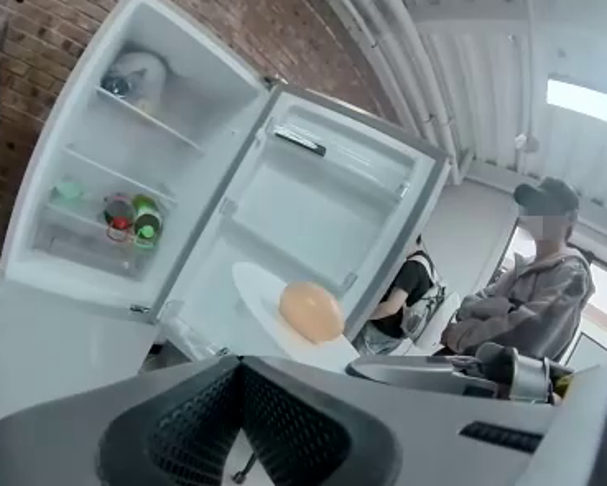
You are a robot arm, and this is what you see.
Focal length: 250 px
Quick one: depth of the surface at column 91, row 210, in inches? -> ~29in.
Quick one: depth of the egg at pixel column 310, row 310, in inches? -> ~8in.
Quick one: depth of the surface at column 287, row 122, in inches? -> ~24in.
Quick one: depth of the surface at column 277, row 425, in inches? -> ~3in.
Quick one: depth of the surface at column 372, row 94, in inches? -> ~70in.
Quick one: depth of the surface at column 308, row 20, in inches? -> ~46in.
